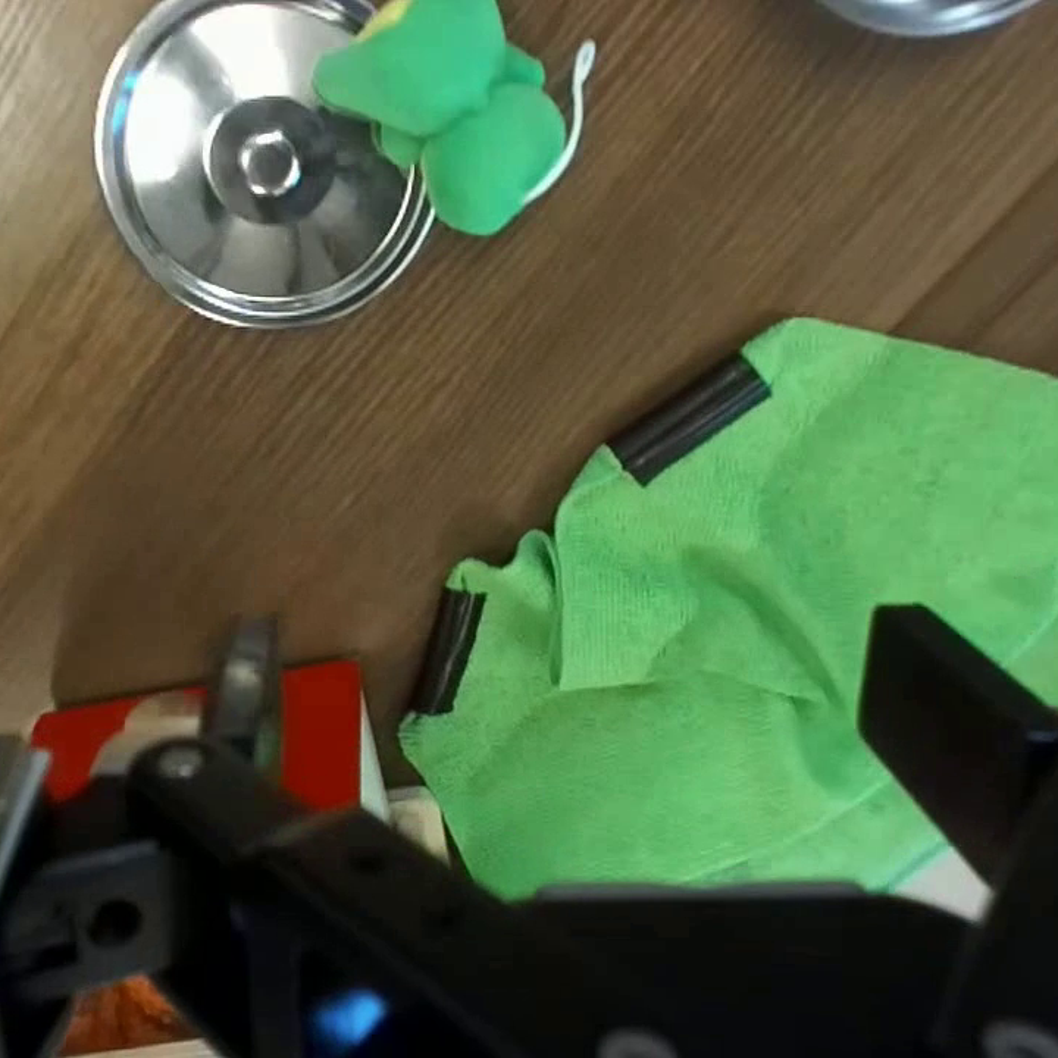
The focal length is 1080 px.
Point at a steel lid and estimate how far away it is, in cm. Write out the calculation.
Position in the image: (274, 222)
Edges: (97, 163), (388, 163)
Span in pixels = 388 − 97 = 291 px
True span ≈ 8.3 cm
Depth = focal length × true span / span in pixels = 1080 × 8.3 / 291 = 30.8 cm
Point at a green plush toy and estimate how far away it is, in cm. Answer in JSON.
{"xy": [431, 75], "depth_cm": 27.3}
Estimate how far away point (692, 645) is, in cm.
37.9
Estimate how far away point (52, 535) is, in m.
0.36
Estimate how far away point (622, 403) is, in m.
0.35
